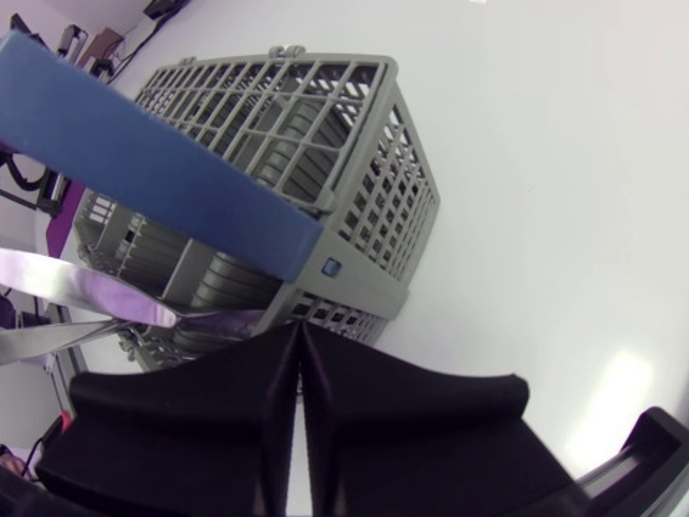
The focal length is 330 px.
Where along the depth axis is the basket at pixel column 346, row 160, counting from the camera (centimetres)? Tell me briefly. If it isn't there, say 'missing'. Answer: The camera is separated from the basket at pixel column 346, row 160 by 8.8 cm.
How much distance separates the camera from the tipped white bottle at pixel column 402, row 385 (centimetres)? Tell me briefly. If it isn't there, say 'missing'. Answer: missing
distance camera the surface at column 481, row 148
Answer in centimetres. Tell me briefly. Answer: The camera sees the surface at column 481, row 148 at a depth of 20.0 cm.
